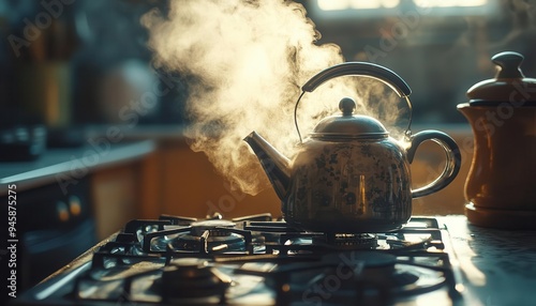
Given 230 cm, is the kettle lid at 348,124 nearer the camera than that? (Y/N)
Y
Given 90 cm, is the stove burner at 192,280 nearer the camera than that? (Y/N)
N
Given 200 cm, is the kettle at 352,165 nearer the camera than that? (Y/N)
Y
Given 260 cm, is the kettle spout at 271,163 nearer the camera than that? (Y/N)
Y
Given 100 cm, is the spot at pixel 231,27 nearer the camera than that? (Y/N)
N
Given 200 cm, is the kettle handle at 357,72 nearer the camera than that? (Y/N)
Y
